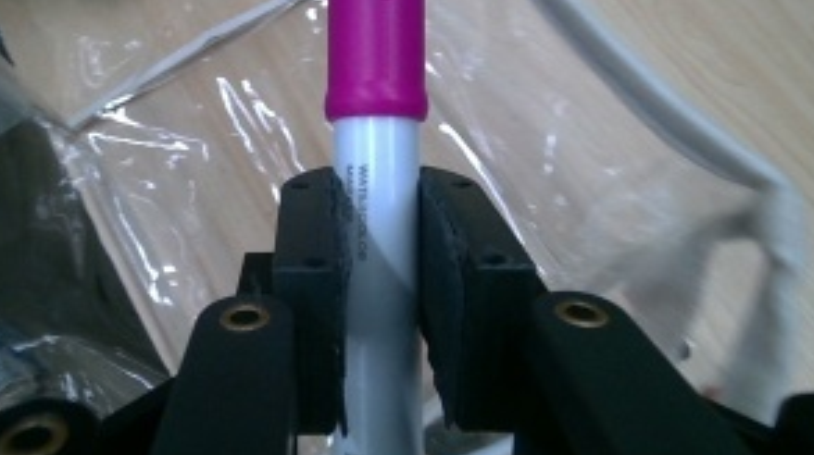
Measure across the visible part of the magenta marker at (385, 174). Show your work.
Physical size ≈ 1.4 cm
Edge pixels: (340, 174), (418, 174)
Size in pixels = 418 - 340 = 78 px
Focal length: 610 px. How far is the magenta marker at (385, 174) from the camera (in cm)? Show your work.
Depth = focal length · physical size / size in pixels = 610 · 1.4 / 78 = 10.9 cm
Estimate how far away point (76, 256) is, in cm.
33.8
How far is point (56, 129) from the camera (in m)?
0.352
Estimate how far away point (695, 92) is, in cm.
34.1
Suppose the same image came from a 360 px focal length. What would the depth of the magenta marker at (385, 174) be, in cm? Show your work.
Depth = focal length · physical size / size in pixels = 360 · 1.4 / 78 = 6.5 cm
